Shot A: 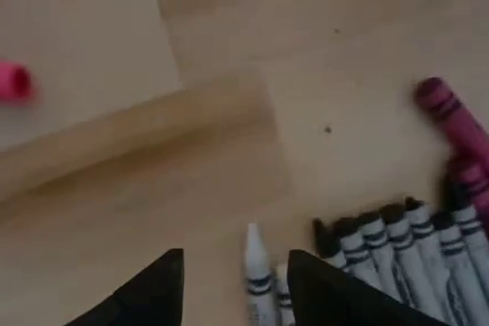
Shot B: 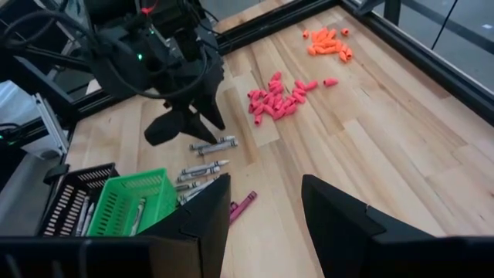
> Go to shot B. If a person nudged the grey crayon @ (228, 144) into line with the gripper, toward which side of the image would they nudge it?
Right
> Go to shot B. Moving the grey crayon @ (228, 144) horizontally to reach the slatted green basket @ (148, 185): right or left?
Left
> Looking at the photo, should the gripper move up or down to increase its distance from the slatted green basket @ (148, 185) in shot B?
Up
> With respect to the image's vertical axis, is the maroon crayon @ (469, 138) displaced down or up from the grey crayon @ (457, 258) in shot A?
Up
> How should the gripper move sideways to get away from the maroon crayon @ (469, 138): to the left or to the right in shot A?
Left
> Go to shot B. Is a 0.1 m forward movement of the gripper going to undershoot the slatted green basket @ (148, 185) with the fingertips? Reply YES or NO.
YES
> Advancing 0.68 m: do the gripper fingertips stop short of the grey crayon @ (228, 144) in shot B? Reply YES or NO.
NO
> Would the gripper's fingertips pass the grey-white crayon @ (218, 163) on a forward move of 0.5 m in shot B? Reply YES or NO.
YES
